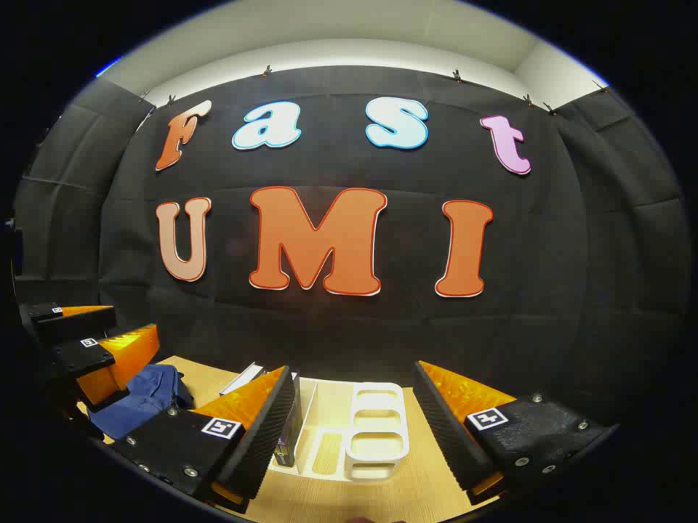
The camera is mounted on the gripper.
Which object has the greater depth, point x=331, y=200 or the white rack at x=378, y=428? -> point x=331, y=200
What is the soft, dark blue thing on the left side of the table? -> It looks like a piece of crumpled blue fabric.
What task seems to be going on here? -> The gripper seems to be reaching toward a pale organizer on the table, perhaps to take out or put away an item.
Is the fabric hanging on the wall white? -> No, it is black.
